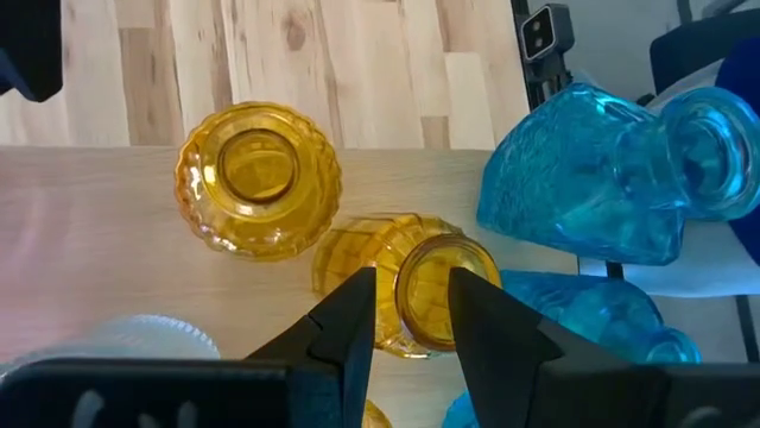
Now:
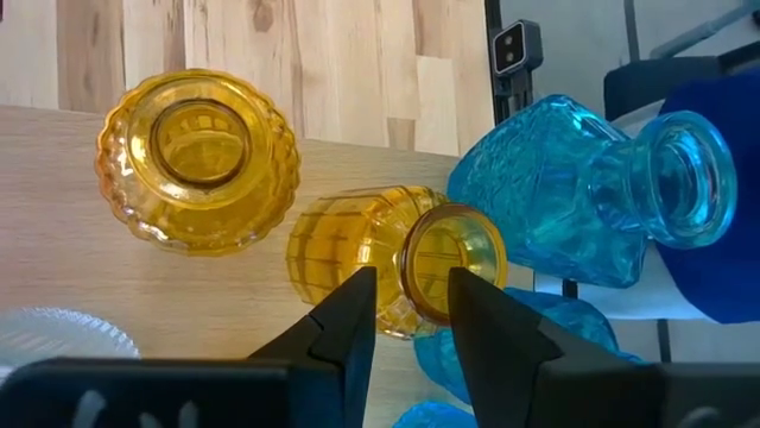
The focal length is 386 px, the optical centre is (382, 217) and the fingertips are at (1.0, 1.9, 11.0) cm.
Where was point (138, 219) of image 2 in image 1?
[212, 234]
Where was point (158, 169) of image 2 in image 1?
[226, 191]
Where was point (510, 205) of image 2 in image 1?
[539, 193]
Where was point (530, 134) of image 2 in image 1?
[554, 125]
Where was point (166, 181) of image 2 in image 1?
[233, 201]
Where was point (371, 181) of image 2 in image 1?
[407, 182]
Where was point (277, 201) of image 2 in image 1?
[324, 209]
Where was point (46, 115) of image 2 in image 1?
[128, 153]
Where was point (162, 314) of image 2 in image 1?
[234, 315]
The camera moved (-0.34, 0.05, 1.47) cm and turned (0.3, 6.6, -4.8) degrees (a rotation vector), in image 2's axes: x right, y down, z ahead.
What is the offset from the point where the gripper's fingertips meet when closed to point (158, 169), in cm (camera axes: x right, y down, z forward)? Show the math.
Match in image 1: (226, 191)
Lens distortion: small, but there's too little parallax to triangulate reliably
Depth by eye ~ 9.8 cm
Right of the camera = (x - centre x) * depth / focal length = (158 - 382) * 9.8 / 386 = -5.7 cm
Down from the camera = (y - centre y) * depth / focal length = (169 - 217) * 9.8 / 386 = -1.2 cm
Offset = (right, down, depth) - fingertips = (-5.7, -1.2, 9.8) - (1.0, 1.9, 11.0) = (-6.7, -3.1, -1.2) cm
Between the fingers? no
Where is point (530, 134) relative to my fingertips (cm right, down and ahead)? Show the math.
Match in image 1: (554, 125)
Lens distortion: small
With the camera's turn undone = (554, 125) rotated by (-0.3, -6.6, 4.8) degrees = (510, 143)
Disparity in x = 510 - 530 = -20 px
Pixels from centre = 510 - 382 = 128 px
Depth = (focal length * move right - pixels from centre * move ahead) / disparity = (386 * (-0.34) - 128 * 1.47) / (-20) = (-131.24 - 188.16) / (-20) = -319.4 / (-20) = 16.0 cm
Right of the camera = (x - centre x) * depth / focal length = (530 - 382) * 16.0 / 386 = 6.1 cm
Down from the camera = (y - centre y) * depth / focal length = (134 - 217) * 16.0 / 386 = -3.4 cm
Offset = (right, down, depth) - fingertips = (6.1, -3.4, 16.0) - (1.0, 1.9, 11.0) = (5.1, -5.3, 5.0) cm
Between the fingers? no
